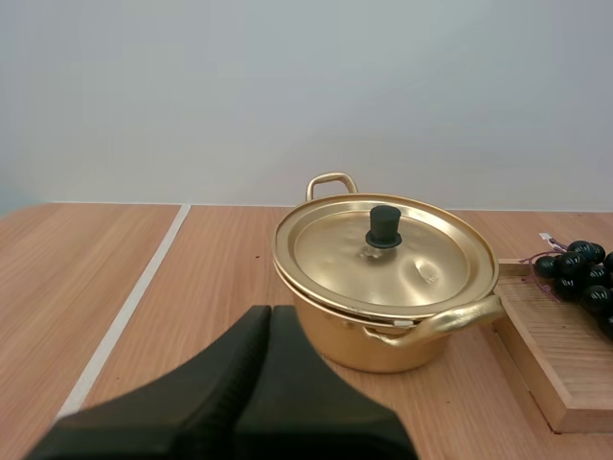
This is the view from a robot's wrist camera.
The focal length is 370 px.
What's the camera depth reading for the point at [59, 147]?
454 mm

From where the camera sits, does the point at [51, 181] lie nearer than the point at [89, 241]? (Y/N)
N

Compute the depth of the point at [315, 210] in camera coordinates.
334 mm

